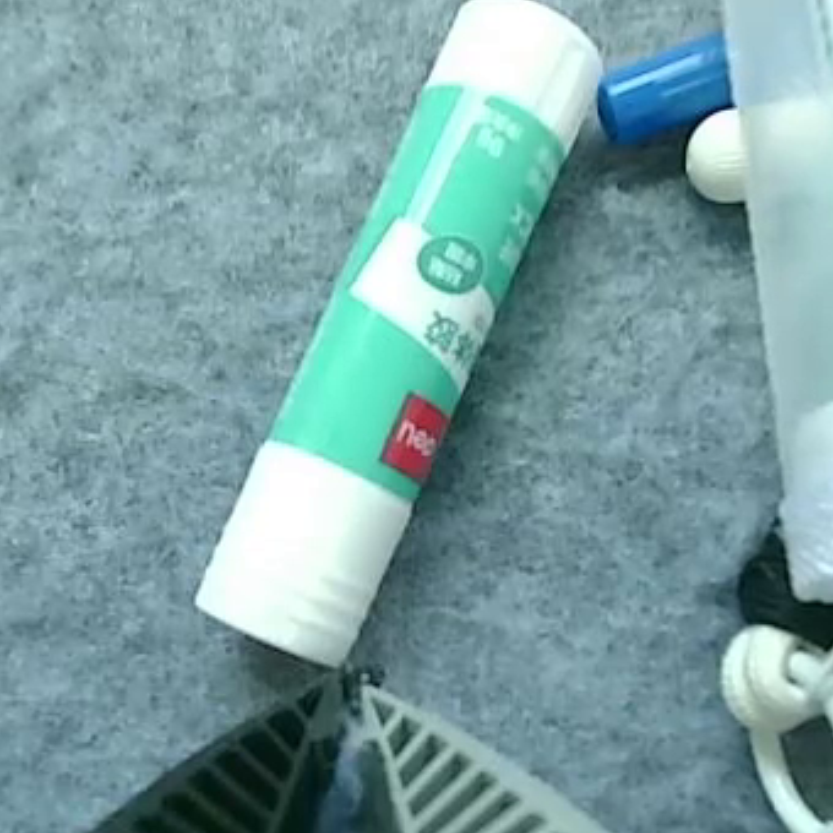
Looking at the green-and-white glue stick seen at [407, 317], how wide is it? Give it in centimeters. Number only.
Answer:
1.9
How far is the green-and-white glue stick seen at [407, 317] from me, looking through this camera? Give it in centimeters. Number only.
Answer:
12.5
Find the distance between the blue cap seen at [665, 84] and the camera. Give it in centimeters. Number only.
Answer:
13.6
